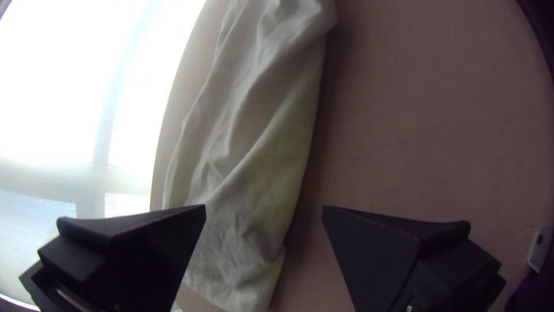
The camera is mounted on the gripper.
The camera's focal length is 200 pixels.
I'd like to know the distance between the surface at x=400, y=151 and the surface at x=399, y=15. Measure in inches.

5.1 in

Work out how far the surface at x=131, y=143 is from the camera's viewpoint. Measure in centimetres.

53.7 cm

